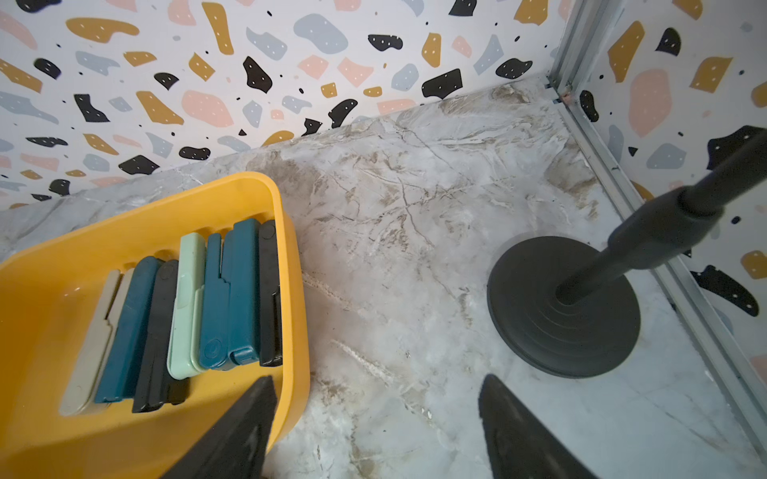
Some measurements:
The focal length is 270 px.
Q1. In the photo, does the yellow box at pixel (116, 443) appear to the left of the hand?
A1. Yes

Q2. Relative to the claw's center line in the wrist camera, how far up or down is the yellow box? (in centimetres)
A2. 19.3 cm down

Q3. The yellow box: how far in front of the fingers, along the direction the hand points? (in centimetres)
A3. 8.4 cm

